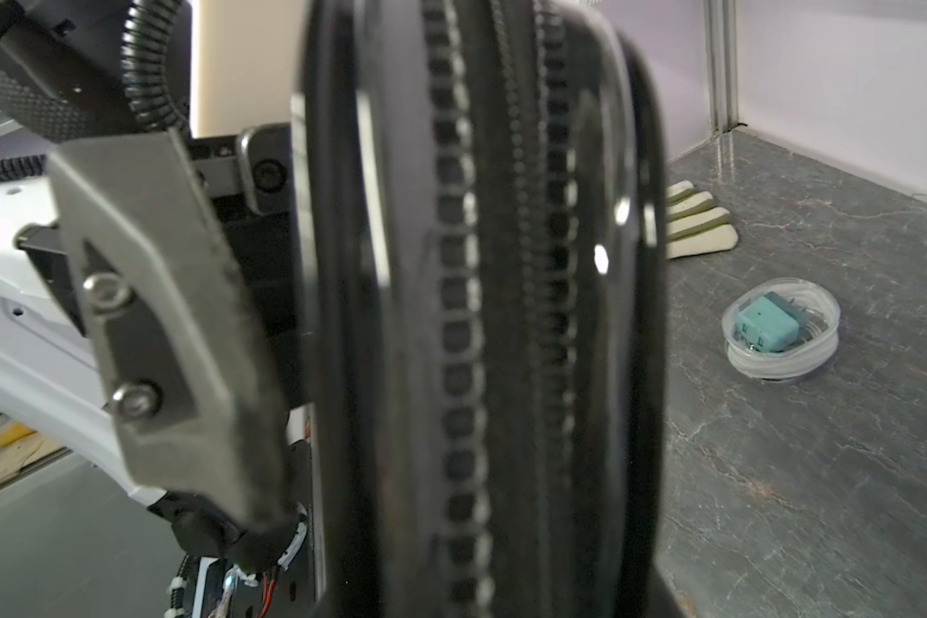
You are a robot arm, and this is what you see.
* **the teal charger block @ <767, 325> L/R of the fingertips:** right
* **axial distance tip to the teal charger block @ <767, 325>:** 30.3cm
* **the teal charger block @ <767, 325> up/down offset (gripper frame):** down 17.8cm
